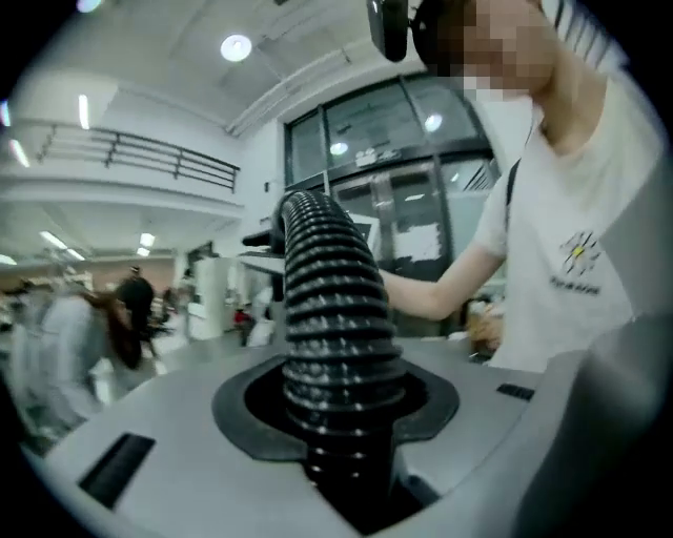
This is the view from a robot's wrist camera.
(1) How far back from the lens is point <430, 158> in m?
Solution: 1.83 metres.
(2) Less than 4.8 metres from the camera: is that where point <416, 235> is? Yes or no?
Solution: Yes.
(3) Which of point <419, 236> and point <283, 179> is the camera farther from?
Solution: Point <283, 179>.
